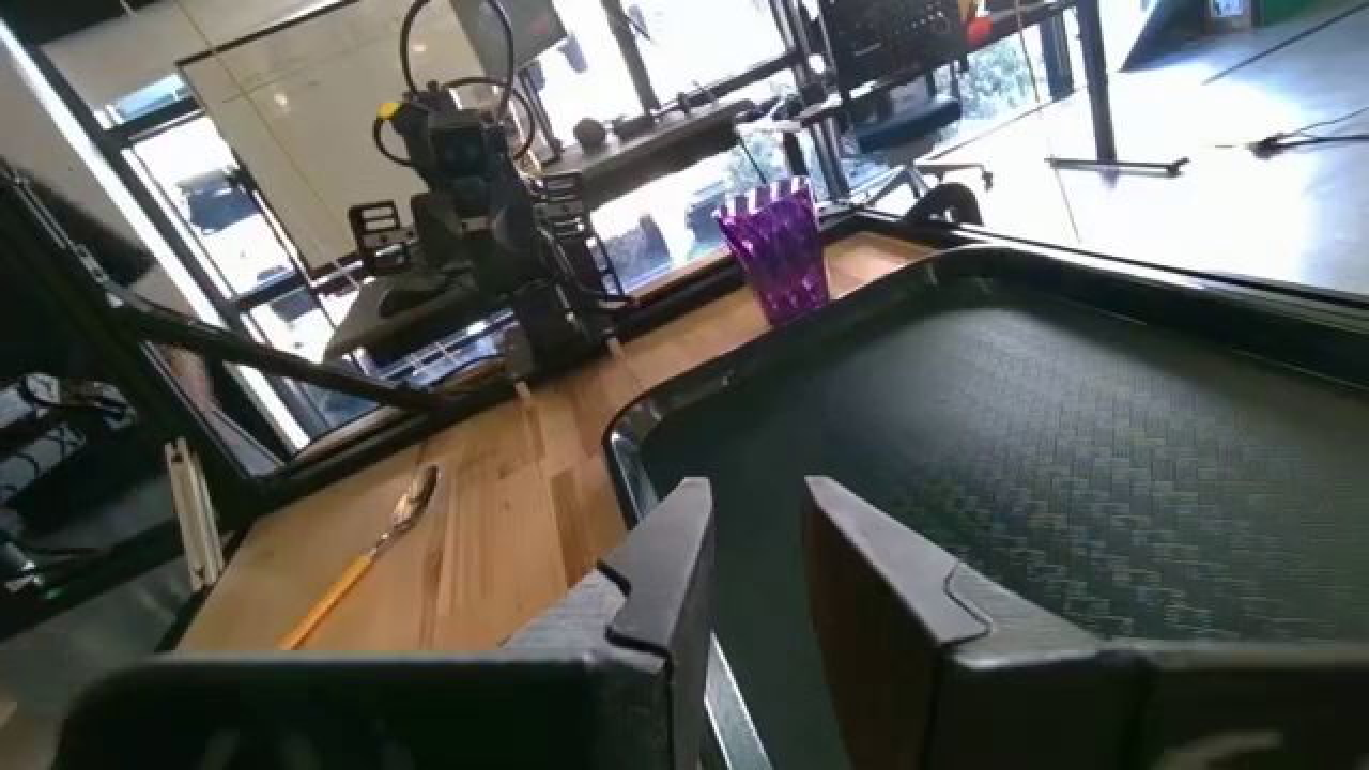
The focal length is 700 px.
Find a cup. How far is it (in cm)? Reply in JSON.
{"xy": [766, 217], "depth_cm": 58.2}
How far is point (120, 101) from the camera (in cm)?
281.4
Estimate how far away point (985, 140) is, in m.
3.278
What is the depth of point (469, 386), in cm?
76.9
